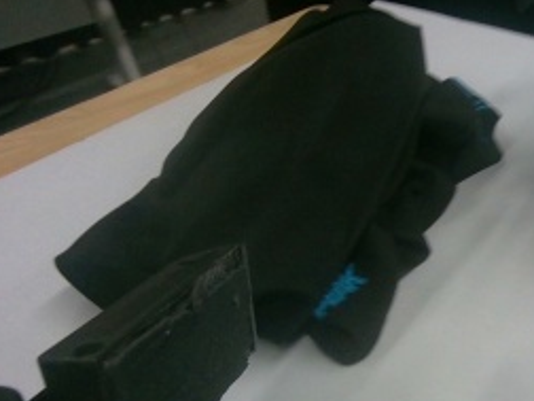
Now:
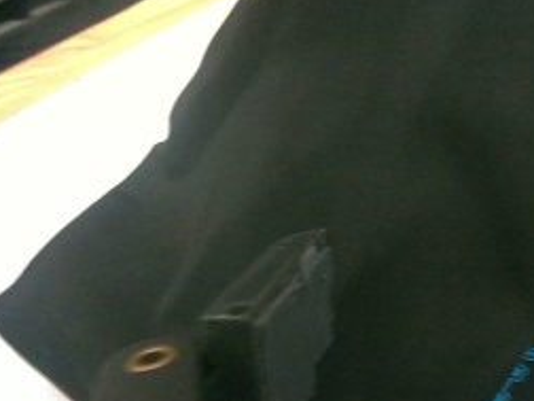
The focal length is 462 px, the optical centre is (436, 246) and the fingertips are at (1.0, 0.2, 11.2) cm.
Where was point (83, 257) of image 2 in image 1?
[113, 236]
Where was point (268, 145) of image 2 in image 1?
[221, 180]
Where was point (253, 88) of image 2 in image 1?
[216, 149]
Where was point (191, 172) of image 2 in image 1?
[176, 194]
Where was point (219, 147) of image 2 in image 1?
[196, 177]
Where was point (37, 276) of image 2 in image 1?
[83, 242]
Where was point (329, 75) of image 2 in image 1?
[262, 139]
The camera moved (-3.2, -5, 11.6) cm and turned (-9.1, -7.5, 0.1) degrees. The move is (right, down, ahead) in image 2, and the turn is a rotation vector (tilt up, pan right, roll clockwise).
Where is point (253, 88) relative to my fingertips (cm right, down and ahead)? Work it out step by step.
Same point in image 1: (216, 149)
Lens distortion: small, but there's too little parallax to triangulate reliably
Estimated depth ≈ 14.6 cm
Right of the camera = (x − centre x) × depth / focal length = (253 − 436) × 14.6 / 462 = -5.8 cm
Down from the camera = (y − centre y) × depth / focal length = (88 − 246) × 14.6 / 462 = -5.0 cm
Offset = (right, down, depth) − fingertips = (-5.8, -5.0, 14.6) − (1.0, 0.2, 11.2) = (-6.8, -5.2, 3.4) cm
Between the fingers? no
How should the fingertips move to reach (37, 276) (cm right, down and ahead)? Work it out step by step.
Same point in image 1: (83, 242)
Lens distortion: small
With the camera's turn undone = (83, 242) rotated by (9.1, 7.5, -0.1) degrees = (167, 172)
Parallax in x = 167 − 37 = 130 px
Pixels from centre = 167 − 436 = -269 px
Depth = (focal length × move right − pixels from centre × move ahead) / parallax = (462 × (-3.2) − (-269) × 11.6) / 130 = (-1478.4 − (-3120.4)) / 130 = 1642 / 130 = 12.6 cm
Right of the camera = (x − centre x) × depth / focal length = (37 − 436) × 12.6 / 462 = -10.9 cm
Down from the camera = (y − centre y) × depth / focal length = (276 − 246) × 12.6 / 462 = 0.8 cm
Offset = (right, down, depth) − fingertips = (-10.9, 0.8, 12.6) − (1.0, 0.2, 11.2) = (-11.9, 0.6, 1.4) cm
Between the fingers? no
